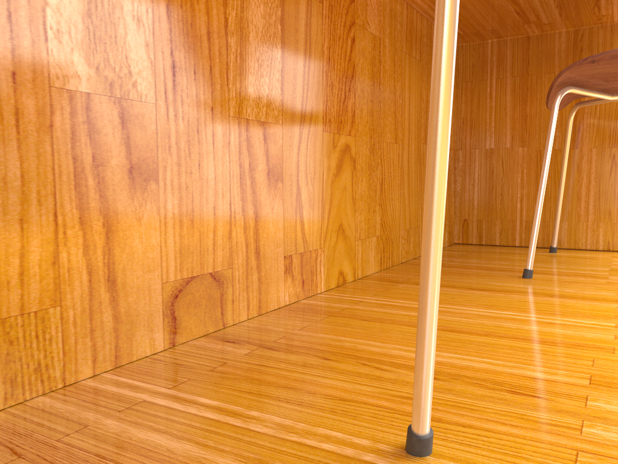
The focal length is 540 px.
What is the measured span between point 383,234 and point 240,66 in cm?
52

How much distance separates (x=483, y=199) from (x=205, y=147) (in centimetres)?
106

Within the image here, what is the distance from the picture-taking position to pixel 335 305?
774mm

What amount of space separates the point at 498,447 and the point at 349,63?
0.71m

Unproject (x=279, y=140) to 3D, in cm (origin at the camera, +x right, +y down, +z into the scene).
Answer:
(-4, -13, 74)

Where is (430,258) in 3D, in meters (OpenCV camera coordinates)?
(0.07, 0.02, 0.31)

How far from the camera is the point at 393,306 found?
767mm

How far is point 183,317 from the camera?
592 mm

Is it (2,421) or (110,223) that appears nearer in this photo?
(2,421)

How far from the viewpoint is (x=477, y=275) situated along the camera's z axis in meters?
1.01

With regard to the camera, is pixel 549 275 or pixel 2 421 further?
pixel 549 275

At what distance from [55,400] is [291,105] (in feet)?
1.62

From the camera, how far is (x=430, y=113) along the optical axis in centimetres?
29

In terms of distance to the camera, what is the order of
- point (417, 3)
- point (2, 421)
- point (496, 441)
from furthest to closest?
1. point (417, 3)
2. point (2, 421)
3. point (496, 441)

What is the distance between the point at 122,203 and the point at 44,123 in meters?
0.10

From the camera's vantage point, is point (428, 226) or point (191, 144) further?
point (191, 144)

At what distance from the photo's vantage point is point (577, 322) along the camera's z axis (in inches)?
26.2

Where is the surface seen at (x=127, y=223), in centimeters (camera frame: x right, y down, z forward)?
(-18, -1, 52)

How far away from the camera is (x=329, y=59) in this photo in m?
0.86

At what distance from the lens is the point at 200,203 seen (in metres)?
0.61

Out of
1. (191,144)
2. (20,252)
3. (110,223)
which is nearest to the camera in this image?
(20,252)

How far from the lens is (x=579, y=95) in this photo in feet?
3.61

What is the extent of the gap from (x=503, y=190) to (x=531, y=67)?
0.33 meters
